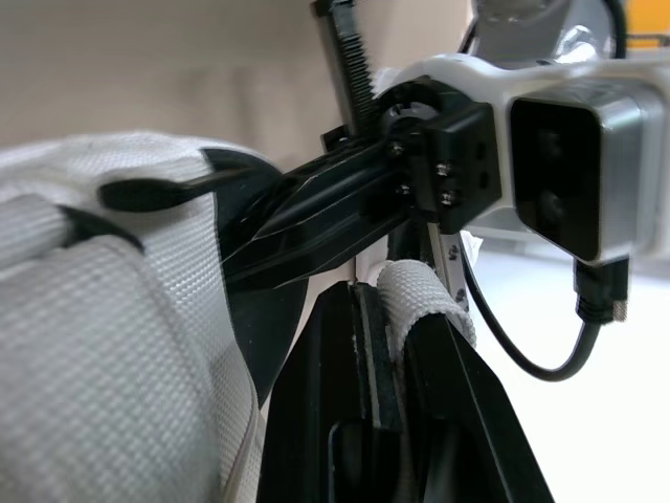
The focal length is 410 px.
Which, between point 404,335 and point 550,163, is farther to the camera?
point 550,163

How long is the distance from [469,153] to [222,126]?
0.10 metres

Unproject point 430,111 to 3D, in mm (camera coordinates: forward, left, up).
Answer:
(126, -29, 43)

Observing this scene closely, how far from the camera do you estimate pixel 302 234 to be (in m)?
0.11

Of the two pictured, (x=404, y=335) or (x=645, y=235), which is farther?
(x=645, y=235)

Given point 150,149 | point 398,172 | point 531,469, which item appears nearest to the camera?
point 531,469

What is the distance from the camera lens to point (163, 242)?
0.07 m

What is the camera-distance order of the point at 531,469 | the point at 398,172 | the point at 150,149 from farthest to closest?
the point at 398,172
the point at 150,149
the point at 531,469

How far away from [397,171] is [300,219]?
0.122 feet

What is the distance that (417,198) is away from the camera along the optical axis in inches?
4.99

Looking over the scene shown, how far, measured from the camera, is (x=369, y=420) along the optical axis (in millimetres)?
56

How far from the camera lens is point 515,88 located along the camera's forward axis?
0.11 metres

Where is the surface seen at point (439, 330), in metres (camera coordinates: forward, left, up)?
(0.069, -0.017, -0.013)

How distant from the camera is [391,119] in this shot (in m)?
0.13

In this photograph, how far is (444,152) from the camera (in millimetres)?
112

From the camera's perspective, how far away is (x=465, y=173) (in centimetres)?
11.7

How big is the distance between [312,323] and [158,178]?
1.51 inches

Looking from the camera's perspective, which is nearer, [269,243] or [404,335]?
[404,335]

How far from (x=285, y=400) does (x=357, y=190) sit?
0.233 feet

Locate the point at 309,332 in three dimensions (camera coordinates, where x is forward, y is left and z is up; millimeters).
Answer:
(71, 5, -14)

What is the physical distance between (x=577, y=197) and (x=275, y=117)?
141 millimetres

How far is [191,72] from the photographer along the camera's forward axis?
14.5 cm

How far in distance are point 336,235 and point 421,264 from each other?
0.04m
